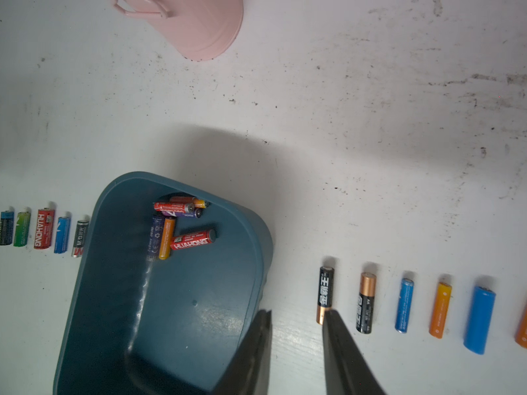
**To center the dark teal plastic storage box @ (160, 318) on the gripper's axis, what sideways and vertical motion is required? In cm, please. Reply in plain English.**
The in-plane displacement from the gripper axis to the dark teal plastic storage box @ (160, 318) amounts to 15 cm to the left and 14 cm down.

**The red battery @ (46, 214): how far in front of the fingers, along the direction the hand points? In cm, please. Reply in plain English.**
The forward distance from the fingertips along the approach axis to the red battery @ (46, 214) is 18 cm.

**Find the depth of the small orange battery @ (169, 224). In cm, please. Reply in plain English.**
The camera is separated from the small orange battery @ (169, 224) by 24 cm.

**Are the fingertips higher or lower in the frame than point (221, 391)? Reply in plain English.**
In the frame, the fingertips appear higher than point (221, 391).

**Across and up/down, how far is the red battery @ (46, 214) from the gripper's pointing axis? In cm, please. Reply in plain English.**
Aligning the claw with the red battery @ (46, 214) in the gripper frame takes 32 cm to the left and 6 cm down.

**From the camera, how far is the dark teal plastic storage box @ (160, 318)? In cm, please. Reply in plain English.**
The camera is separated from the dark teal plastic storage box by 25 cm.

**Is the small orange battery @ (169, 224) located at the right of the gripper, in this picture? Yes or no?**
no

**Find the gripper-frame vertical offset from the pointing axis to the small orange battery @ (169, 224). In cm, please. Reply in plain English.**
In gripper coordinates, the vertical correction needed to align with the small orange battery @ (169, 224) is 5 cm down.

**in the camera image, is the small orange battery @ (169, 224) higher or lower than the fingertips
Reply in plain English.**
In the camera image, the small orange battery @ (169, 224) appears higher than the fingertips.

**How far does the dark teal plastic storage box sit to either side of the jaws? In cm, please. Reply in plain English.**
Seen from the wrist camera, the dark teal plastic storage box is offset from the fingertips by 15 cm to the left.

